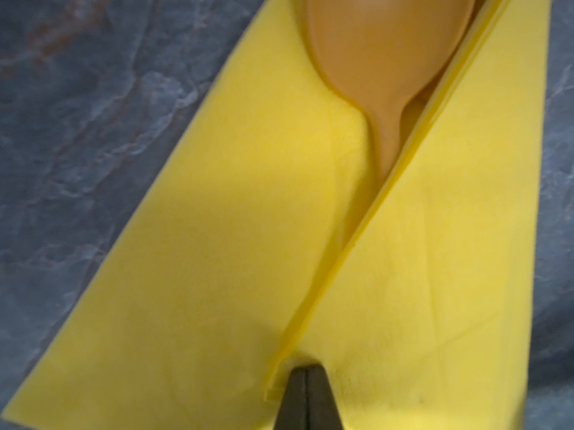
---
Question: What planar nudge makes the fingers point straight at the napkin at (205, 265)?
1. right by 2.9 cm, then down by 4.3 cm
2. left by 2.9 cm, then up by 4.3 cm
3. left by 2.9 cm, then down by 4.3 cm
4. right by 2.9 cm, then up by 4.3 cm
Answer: 2

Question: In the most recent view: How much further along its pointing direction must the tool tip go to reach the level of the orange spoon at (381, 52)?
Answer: 2.4 cm.

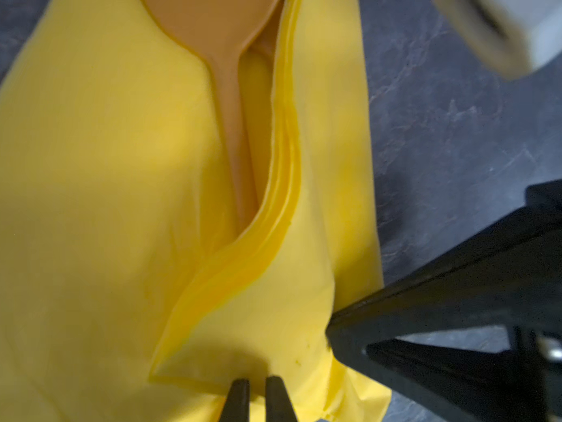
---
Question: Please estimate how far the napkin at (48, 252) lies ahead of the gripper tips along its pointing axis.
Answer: 1.0 cm.

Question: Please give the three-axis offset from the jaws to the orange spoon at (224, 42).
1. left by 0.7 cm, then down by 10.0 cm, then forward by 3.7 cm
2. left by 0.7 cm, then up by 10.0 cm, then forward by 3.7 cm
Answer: 2

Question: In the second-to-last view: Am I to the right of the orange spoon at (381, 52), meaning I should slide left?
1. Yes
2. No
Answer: 2

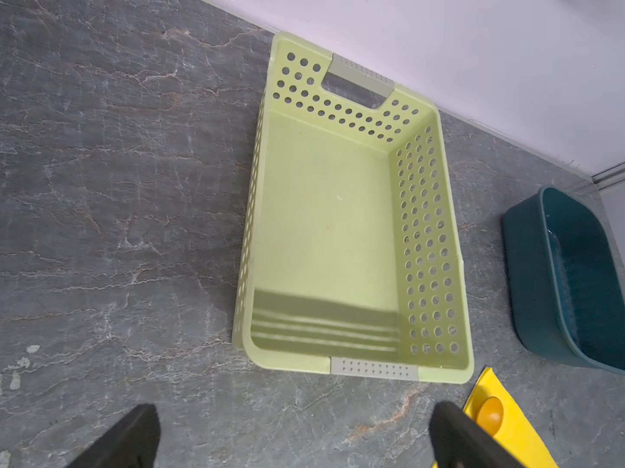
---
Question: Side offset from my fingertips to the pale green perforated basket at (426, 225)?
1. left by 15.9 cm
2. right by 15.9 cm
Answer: 2

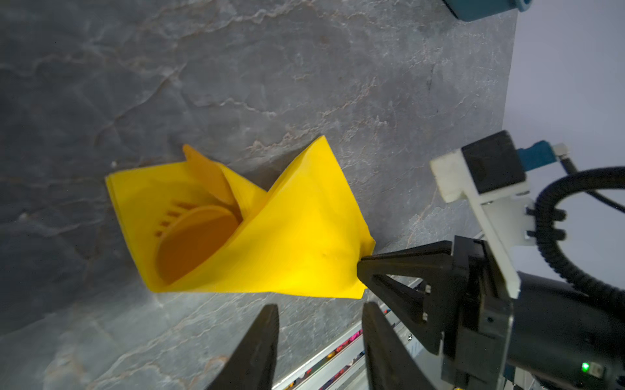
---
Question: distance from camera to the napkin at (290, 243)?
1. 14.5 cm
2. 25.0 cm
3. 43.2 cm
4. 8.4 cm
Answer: 1

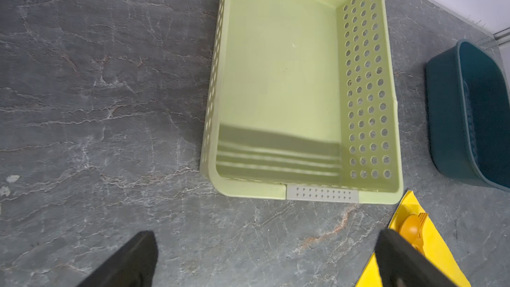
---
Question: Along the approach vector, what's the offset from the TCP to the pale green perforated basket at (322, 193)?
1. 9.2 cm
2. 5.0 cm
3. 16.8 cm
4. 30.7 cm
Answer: 1

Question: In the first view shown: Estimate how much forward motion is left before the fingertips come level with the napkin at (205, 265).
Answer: 0.7 cm.

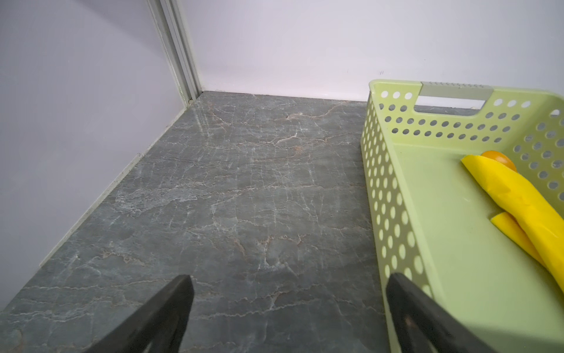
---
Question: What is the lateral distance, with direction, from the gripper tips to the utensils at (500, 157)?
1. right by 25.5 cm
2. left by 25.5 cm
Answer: 1

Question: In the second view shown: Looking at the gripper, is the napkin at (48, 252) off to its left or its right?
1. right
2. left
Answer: 2

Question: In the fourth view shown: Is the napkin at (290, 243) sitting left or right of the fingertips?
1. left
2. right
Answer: 1

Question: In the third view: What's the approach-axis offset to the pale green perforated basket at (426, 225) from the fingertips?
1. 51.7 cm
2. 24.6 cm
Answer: 2

